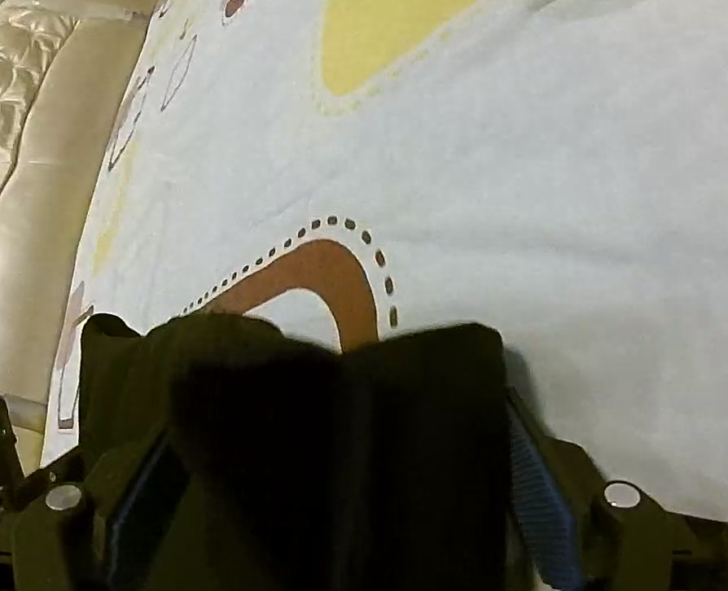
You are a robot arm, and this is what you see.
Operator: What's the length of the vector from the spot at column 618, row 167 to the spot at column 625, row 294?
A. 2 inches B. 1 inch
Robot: B
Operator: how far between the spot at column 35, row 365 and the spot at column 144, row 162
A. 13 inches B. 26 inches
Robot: B
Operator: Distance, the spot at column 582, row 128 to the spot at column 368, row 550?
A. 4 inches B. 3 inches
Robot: A
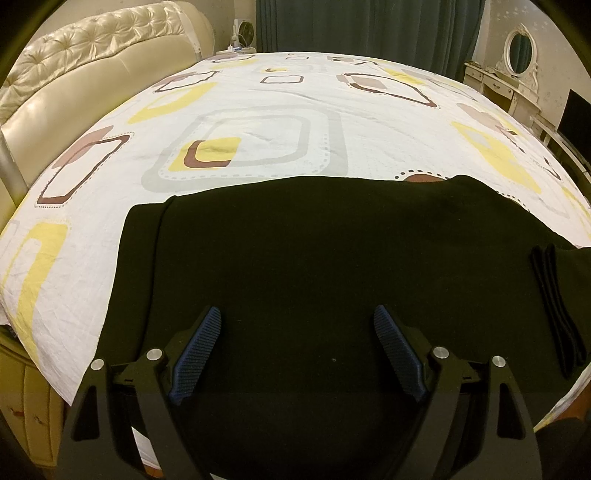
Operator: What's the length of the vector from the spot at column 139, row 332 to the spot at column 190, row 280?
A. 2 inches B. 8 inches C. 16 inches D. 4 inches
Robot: A
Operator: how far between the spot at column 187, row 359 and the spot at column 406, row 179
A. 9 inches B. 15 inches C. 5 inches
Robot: A
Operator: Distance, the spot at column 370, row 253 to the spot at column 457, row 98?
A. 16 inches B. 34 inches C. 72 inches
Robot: B
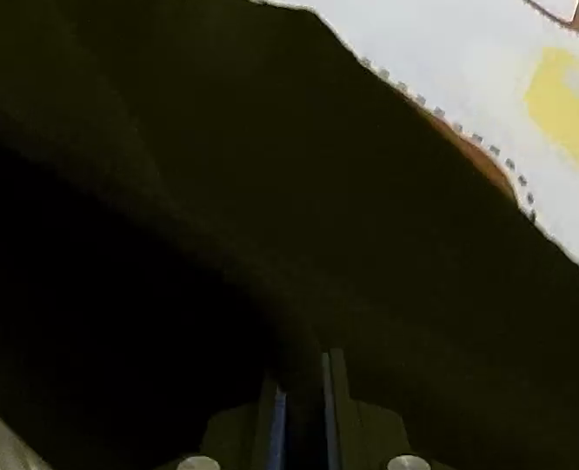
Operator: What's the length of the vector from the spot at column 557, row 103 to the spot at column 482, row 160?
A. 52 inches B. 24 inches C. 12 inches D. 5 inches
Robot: D
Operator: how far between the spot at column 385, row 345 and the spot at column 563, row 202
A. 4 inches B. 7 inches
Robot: B
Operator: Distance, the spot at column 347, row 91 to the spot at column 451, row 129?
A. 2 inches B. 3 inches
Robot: B
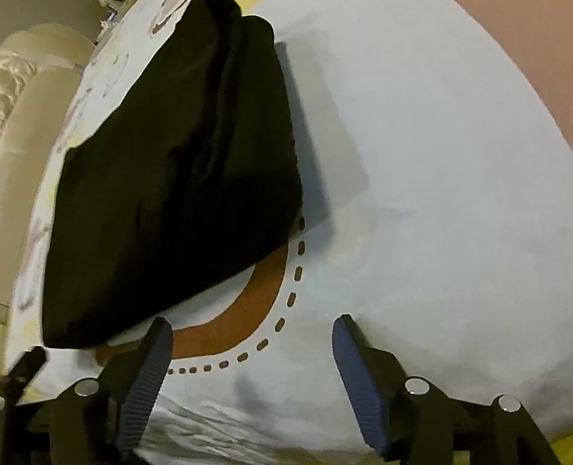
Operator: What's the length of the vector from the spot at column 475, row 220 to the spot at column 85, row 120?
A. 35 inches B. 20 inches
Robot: A
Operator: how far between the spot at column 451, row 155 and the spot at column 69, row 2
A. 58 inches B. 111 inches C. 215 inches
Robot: B
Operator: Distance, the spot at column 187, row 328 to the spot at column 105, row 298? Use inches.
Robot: 2 inches
